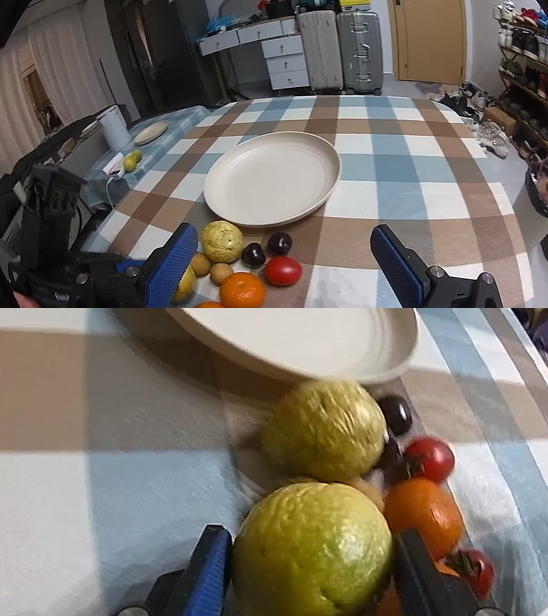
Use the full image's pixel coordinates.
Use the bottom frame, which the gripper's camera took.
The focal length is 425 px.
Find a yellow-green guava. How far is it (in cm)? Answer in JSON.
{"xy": [313, 563], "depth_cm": 10.1}
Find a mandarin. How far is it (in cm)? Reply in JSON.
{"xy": [423, 515], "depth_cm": 19.9}
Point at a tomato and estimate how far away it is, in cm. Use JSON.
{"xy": [429, 459], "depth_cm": 23.7}
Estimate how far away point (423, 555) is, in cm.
10.0
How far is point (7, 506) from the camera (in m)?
0.13
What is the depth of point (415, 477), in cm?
23.4
